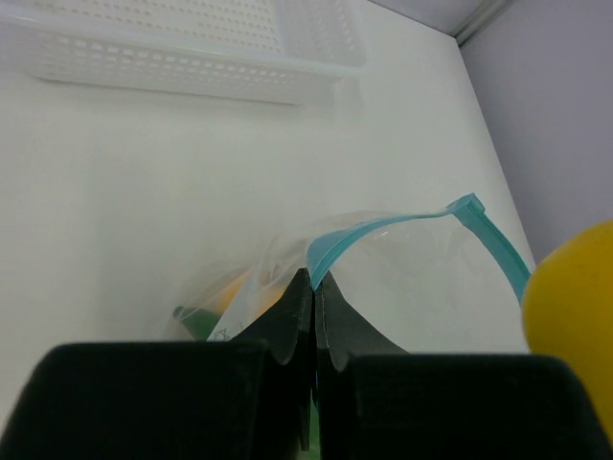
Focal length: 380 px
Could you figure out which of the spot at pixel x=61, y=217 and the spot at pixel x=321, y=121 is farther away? The spot at pixel x=321, y=121.
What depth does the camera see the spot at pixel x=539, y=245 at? Approximately 62.8 centimetres.
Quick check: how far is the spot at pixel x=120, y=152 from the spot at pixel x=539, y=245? Approximately 63.8 centimetres.
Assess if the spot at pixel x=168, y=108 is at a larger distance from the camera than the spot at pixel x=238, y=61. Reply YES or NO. YES.
